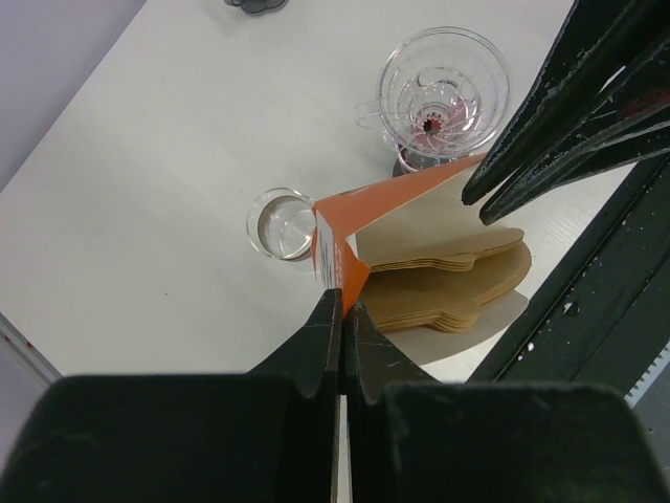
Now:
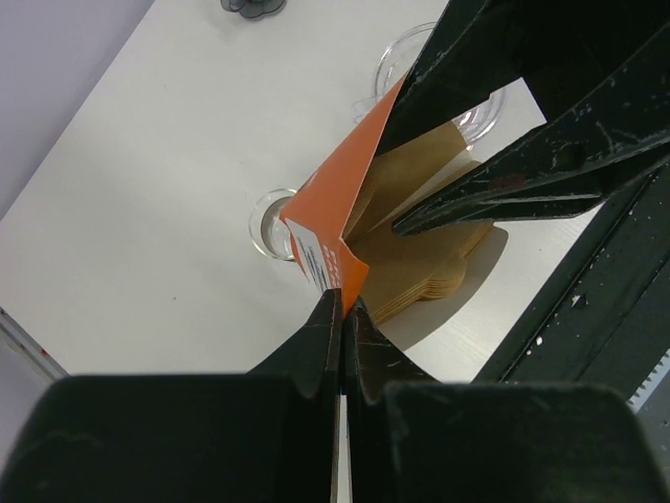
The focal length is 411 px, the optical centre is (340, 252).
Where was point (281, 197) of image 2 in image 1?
[279, 196]
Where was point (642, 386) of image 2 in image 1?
[629, 393]
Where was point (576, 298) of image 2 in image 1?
[568, 305]
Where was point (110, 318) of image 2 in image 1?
[99, 311]
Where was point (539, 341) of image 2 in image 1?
[530, 346]
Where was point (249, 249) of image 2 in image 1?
[246, 248]
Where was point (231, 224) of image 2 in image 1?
[226, 221]
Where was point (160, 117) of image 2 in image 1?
[157, 110]
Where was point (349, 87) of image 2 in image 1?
[349, 87]
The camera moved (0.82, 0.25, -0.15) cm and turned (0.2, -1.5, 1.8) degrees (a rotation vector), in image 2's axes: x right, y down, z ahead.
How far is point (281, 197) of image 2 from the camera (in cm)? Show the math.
Match in image 1: (279, 196)
Lens distortion: small
Corrected for the turn = (279, 196) rotated by (-0.2, 1.5, -1.8) degrees = (288, 199)
Disparity in x = 288 - 281 = 7 px, too small to triangulate
Depth by eye ≈ 43.6 cm
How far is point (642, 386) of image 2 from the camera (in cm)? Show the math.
Match in image 1: (629, 393)
Lens distortion: small
Corrected for the turn = (629, 393) rotated by (-0.2, 1.5, -1.8) degrees = (650, 388)
Disparity in x = 650 - 642 = 8 px, too small to triangulate
Depth by eye ≈ 45.2 cm
